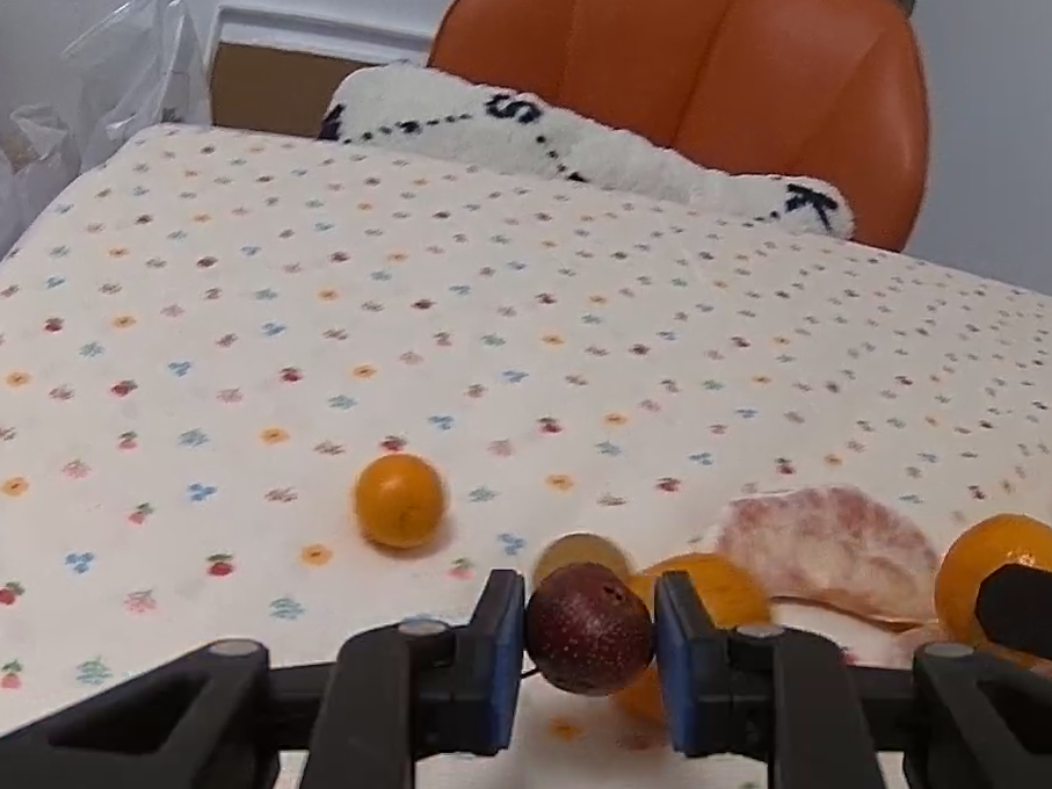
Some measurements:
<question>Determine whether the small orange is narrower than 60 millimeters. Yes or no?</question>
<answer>Yes</answer>
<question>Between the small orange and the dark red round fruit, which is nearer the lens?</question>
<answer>The dark red round fruit</answer>
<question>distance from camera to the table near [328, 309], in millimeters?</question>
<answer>318 millimeters</answer>
